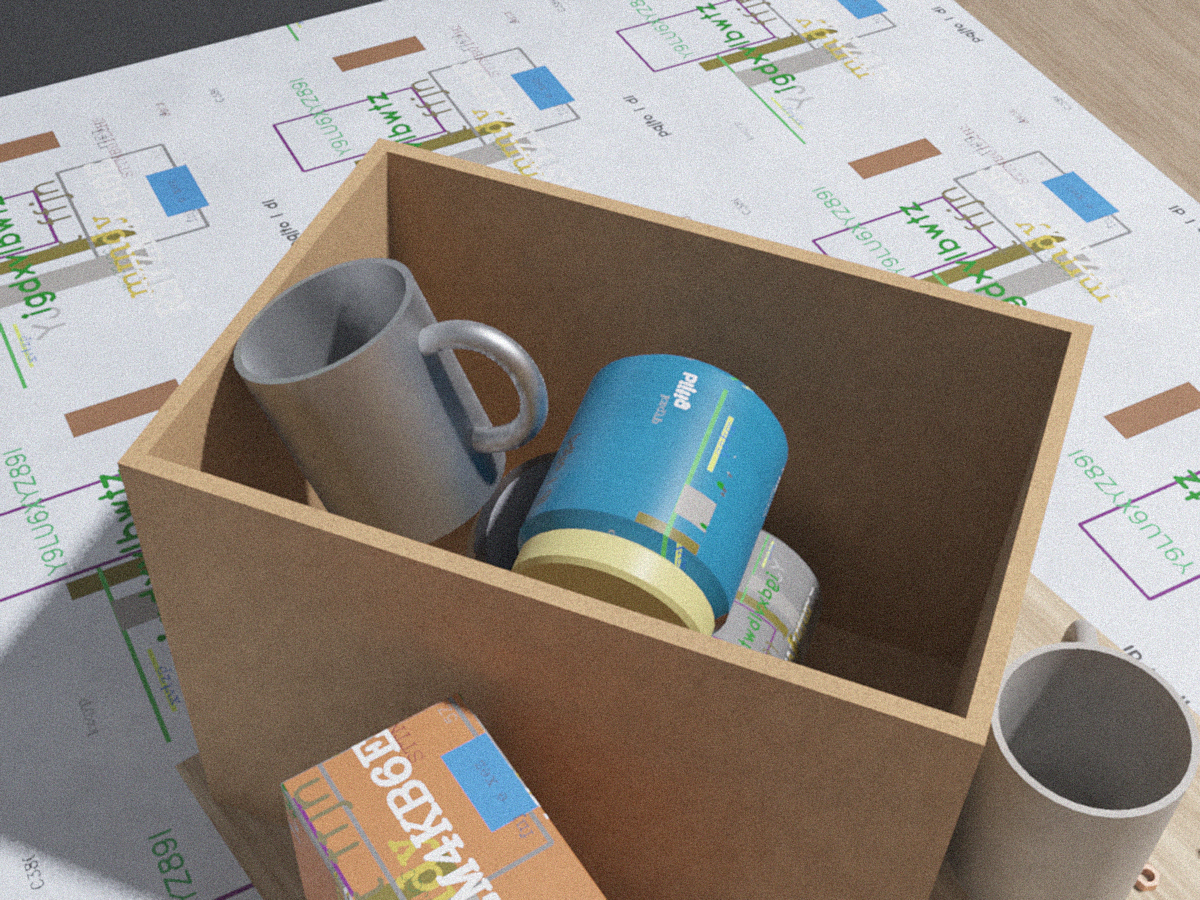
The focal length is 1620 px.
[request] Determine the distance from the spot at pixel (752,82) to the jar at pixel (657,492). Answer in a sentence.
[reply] The distance of the spot at pixel (752,82) from the jar at pixel (657,492) is about 0.595 m.
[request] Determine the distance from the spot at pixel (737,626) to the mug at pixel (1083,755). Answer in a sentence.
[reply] The distance of the spot at pixel (737,626) from the mug at pixel (1083,755) is about 0.168 m.
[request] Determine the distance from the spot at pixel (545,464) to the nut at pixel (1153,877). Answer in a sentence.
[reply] The distance of the spot at pixel (545,464) from the nut at pixel (1153,877) is about 0.317 m.
